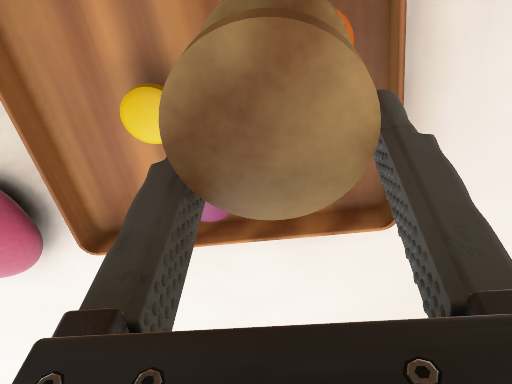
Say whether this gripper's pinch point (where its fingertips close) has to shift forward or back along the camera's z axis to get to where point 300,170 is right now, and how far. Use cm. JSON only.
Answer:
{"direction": "back", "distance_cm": 5.4}

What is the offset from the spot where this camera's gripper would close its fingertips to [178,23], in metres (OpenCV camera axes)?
(-0.063, -0.082, 0.110)

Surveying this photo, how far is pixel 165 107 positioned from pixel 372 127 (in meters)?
0.051

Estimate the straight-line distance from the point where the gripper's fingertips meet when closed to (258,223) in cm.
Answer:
19.4

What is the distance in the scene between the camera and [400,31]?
0.241 meters

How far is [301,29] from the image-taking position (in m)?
0.093

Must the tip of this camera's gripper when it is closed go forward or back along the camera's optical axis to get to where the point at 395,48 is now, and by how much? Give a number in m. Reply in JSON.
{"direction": "forward", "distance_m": 0.089}

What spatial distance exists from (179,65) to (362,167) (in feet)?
0.173

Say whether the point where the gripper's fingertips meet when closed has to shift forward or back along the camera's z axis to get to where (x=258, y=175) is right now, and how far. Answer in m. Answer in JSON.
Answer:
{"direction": "back", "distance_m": 0.053}

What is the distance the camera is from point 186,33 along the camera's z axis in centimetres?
27.9

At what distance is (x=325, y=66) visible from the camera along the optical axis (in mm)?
96

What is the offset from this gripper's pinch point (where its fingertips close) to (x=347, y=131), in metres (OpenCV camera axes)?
(0.010, 0.013, -0.061)

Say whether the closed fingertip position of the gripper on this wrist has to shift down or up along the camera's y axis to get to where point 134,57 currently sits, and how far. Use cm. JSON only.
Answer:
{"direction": "up", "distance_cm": 6.4}

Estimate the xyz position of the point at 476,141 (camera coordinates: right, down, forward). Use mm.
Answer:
(164, -38, 315)

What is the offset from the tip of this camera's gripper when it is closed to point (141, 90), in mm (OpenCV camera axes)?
(-83, -35, 97)

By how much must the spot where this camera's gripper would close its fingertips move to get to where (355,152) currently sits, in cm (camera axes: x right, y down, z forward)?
(1.3, 1.8, -5.7)

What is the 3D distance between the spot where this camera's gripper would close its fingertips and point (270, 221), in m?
0.193

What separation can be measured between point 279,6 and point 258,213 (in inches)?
2.55

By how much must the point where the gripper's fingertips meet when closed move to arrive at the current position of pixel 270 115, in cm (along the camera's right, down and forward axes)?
(-0.9, 0.9, -6.3)

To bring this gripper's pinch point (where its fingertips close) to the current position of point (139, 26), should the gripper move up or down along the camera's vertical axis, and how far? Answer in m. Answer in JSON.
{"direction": "up", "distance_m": 0.081}
